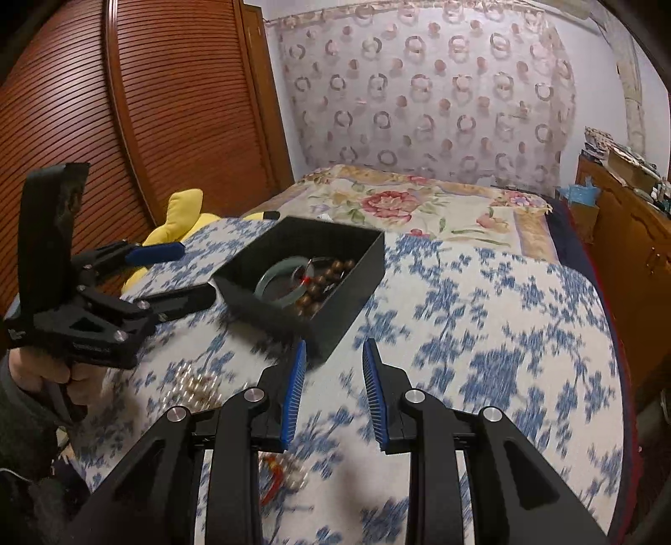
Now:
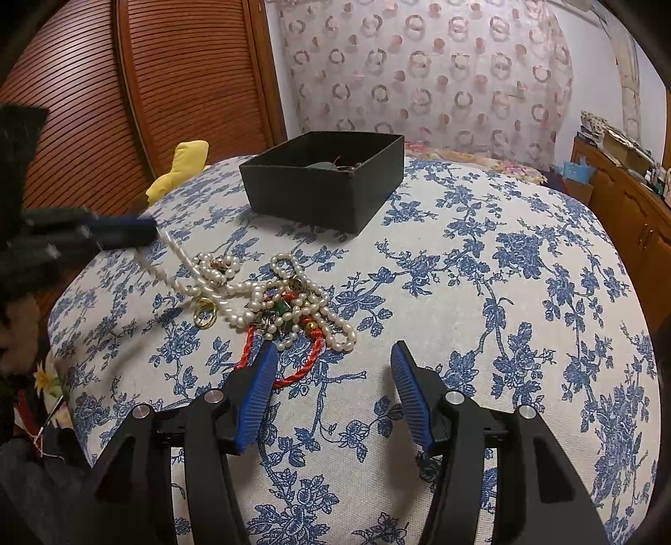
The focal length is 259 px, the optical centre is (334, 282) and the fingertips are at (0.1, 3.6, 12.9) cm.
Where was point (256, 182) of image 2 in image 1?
[228, 295]
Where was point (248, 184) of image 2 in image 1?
[221, 293]
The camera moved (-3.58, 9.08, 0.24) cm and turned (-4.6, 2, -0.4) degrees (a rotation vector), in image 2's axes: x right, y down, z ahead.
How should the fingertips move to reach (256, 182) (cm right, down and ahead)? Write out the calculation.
Match in image 1: (228, 295)
Lens distortion: too large to triangulate
Depth ~ 23.1 cm
Right of the camera ~ -7.5 cm
Down from the camera ~ -9.8 cm
From the fingertips = (right, down, depth) - fingertips = (-7.5, -9.8, 23.1) - (0.1, 3.6, 12.9) = (-7.6, -13.4, 10.2) cm
Between the fingers? no
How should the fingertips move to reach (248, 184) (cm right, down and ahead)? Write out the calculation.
Match in image 1: (221, 293)
Lens distortion: too large to triangulate
Depth ~ 23.9 cm
Right of the camera ~ -8.8 cm
Down from the camera ~ -10.0 cm
From the fingertips = (right, down, depth) - fingertips = (-8.8, -10.0, 23.9) - (0.1, 3.6, 12.9) = (-8.9, -13.6, 11.0) cm
Between the fingers? no
